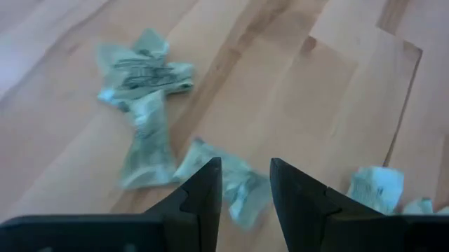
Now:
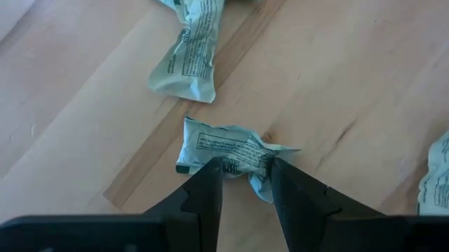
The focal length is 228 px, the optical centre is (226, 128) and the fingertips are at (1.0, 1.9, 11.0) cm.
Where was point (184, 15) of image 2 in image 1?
[133, 118]
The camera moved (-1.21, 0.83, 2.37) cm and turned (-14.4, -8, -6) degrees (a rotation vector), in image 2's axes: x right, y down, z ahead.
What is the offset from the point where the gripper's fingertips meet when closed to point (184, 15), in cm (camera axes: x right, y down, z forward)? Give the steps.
Same point in image 1: (133, 118)
Lens distortion: small
Without the rotation = (133, 118) rotated by (14.4, 8, 6) degrees = (169, 52)
Disparity in y = 52 - 15 = 37 px
Pixels from centre = 52 - 128 = -76 px
Depth = (focal length * move down - pixels from centre * move ahead) / disparity = (228 * 0.83 - (-76) * 2.37) / 37 = (189.24 - (-180.12)) / 37 = 369.36 / 37 = 10.0 cm
Right of the camera = (x - centre x) * depth / focal length = (184 - 226) * 10.0 / 228 = -1.8 cm
Down from the camera = (y - centre y) * depth / focal length = (15 - 128) * 10.0 / 228 = -5.0 cm
Offset = (right, down, depth) - fingertips = (-1.8, -5.0, 10.0) - (1.0, 1.9, 11.0) = (-2.8, -6.9, -1.0) cm
Would closing now pinch that exact spot? no
